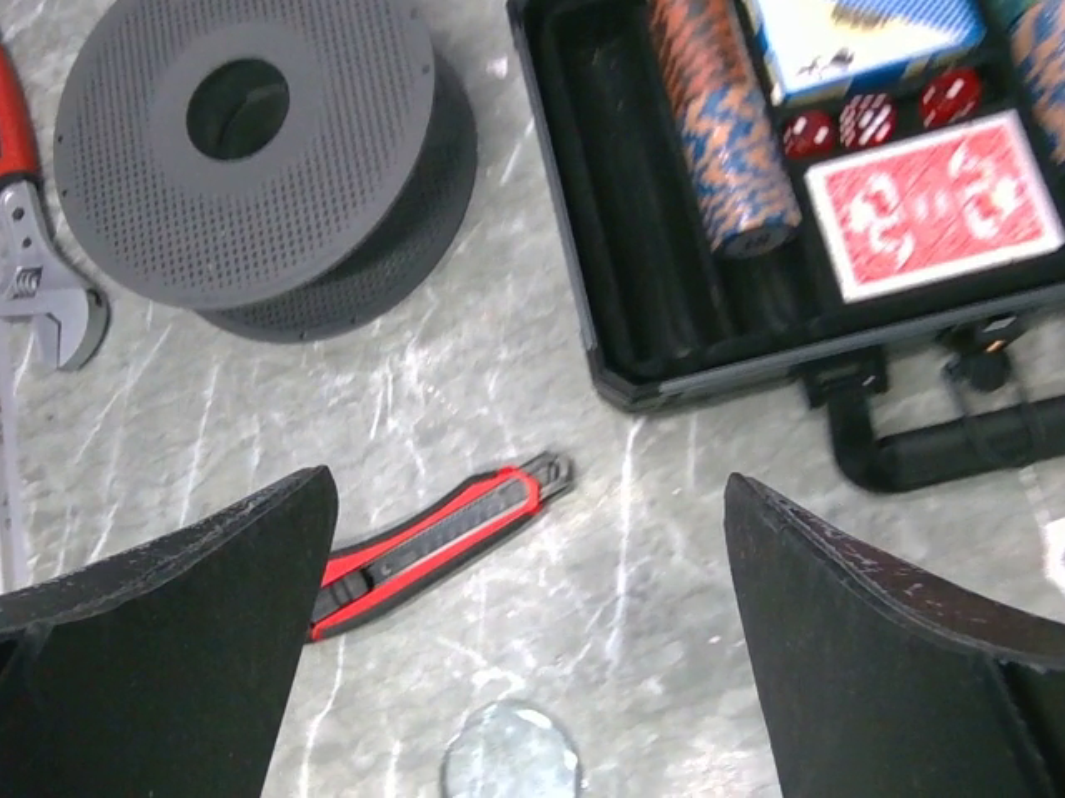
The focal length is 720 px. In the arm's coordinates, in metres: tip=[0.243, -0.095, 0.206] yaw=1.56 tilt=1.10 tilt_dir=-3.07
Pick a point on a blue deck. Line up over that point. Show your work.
Blue deck: pixel (852, 34)
Where the gripper would land: (610, 526)
Error right in the image ≈ 0.116 m
Error up in the image ≈ 0.223 m
Image right, in the arm's axes = (cos(yaw), sin(yaw)) = (cos(1.56), sin(1.56)) = (0.011, 1.000)
Image up, in the arm's axes = (-sin(yaw), cos(yaw)) = (-1.000, 0.011)
Move = error right × image right + error up × image up = 0.116 × (0.011, 1.000) + 0.223 × (-1.000, 0.011) = (-0.222, 0.118) m
Goal = tip + move = (0.243, -0.095) + (-0.222, 0.118) = (0.021, 0.023) m
Distance to move = √((-0.222)² + 0.118²) = 0.251 m
Lined up already (within 0.02 m)? 0.251 ≥ 0.02, so no
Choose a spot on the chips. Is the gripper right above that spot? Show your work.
Chips: pixel (719, 125)
Where the gripper would land: (610, 526)
Error right in the image ≈ 0.053 m
Error up in the image ≈ 0.172 m
Image right, in the arm's axes = (cos(yaw), sin(yaw)) = (cos(1.56), sin(1.56)) = (0.011, 1.000)
Image up, in the arm's axes = (-sin(yaw), cos(yaw)) = (-1.000, 0.011)
Move = error right × image right + error up × image up = 0.053 × (0.011, 1.000) + 0.172 × (-1.000, 0.011) = (-0.171, 0.055) m
Goal = tip + move = (0.243, -0.095) + (-0.171, 0.055) = (0.072, -0.040) m
Distance to move = √((-0.171)² + 0.055²) = 0.180 m
Lined up (within 0.02 m)? 0.180 ≥ 0.02, so no
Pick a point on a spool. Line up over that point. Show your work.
Spool: pixel (253, 150)
Where the gripper would land: (610, 526)
Error right in the image ≈ -0.174 m
Error up in the image ≈ 0.181 m
Image right, in the arm's axes = (cos(yaw), sin(yaw)) = (cos(1.56), sin(1.56)) = (0.011, 1.000)
Image up, in the arm's axes = (-sin(yaw), cos(yaw)) = (-1.000, 0.011)
Move = error right × image right + error up × image up = -0.174 × (0.011, 1.000) + 0.181 × (-1.000, 0.011) = (-0.183, -0.172) m
Goal = tip + move = (0.243, -0.095) + (-0.183, -0.172) = (0.060, -0.267) m
Distance to move = √((-0.183)² + (-0.172)²) = 0.251 m
Lined up already (within 0.02 m)? 0.251 ≥ 0.02, so no
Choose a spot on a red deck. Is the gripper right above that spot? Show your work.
Red deck: pixel (932, 203)
Where the gripper would land: (610, 526)
Error right in the image ≈ 0.144 m
Error up in the image ≈ 0.139 m
Image right, in the arm's axes = (cos(yaw), sin(yaw)) = (cos(1.56), sin(1.56)) = (0.011, 1.000)
Image up, in the arm's axes = (-sin(yaw), cos(yaw)) = (-1.000, 0.011)
Move = error right × image right + error up × image up = 0.144 × (0.011, 1.000) + 0.139 × (-1.000, 0.011) = (-0.137, 0.146) m
Goal = tip + move = (0.243, -0.095) + (-0.137, 0.146) = (0.106, 0.051) m
Distance to move = √((-0.137)² + 0.146²) = 0.200 m
Lined up (within 0.02 m)? 0.200 ≥ 0.02, so no
